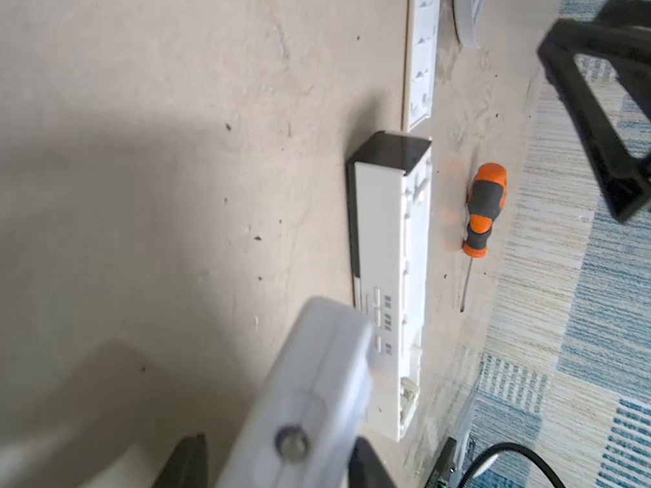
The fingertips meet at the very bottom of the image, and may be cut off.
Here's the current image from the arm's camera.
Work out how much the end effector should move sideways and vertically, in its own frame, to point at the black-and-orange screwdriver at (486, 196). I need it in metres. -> Go 0.166 m right and 0.049 m down.
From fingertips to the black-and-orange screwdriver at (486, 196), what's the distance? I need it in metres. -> That's about 0.295 m.
